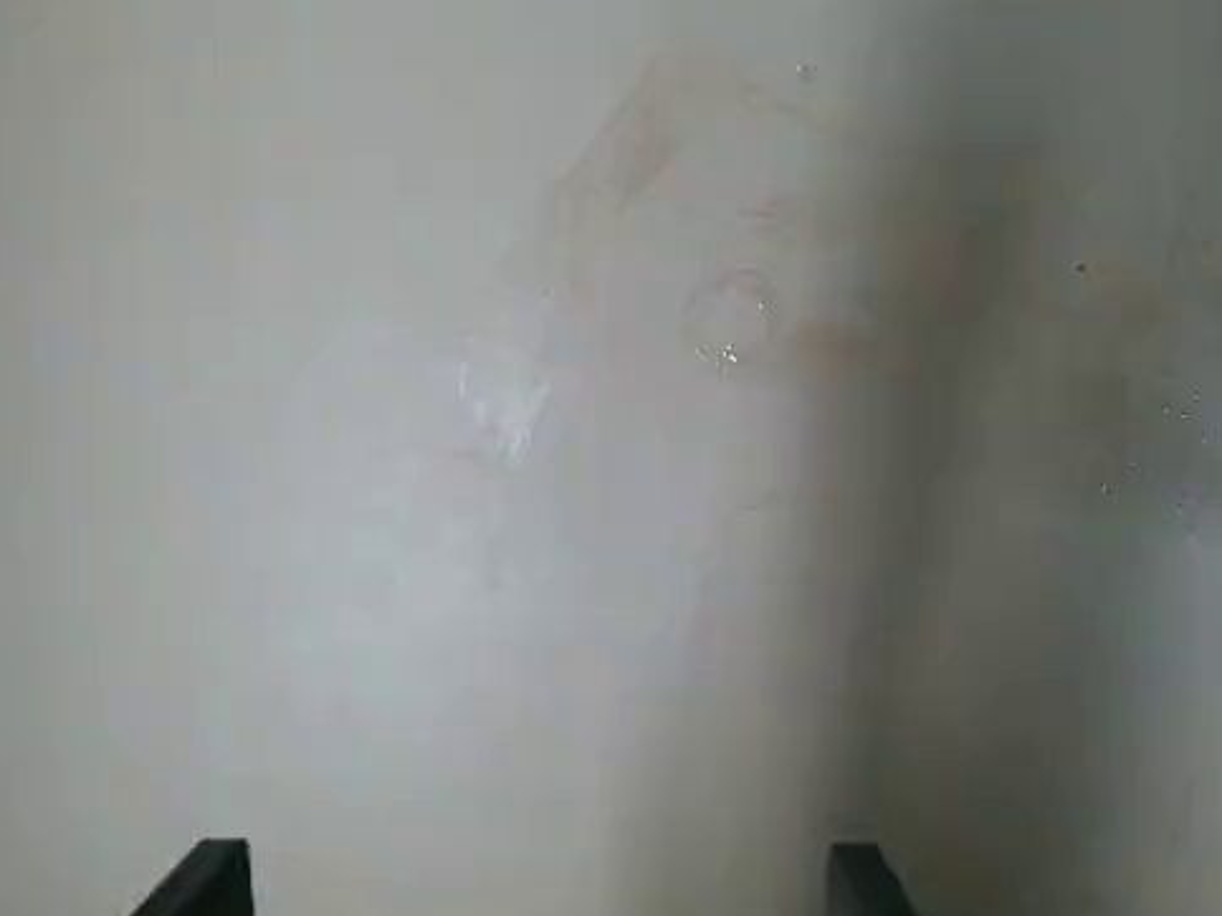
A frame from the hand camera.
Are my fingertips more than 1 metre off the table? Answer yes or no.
no

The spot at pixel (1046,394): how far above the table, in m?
0.000

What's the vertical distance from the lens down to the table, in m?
0.586

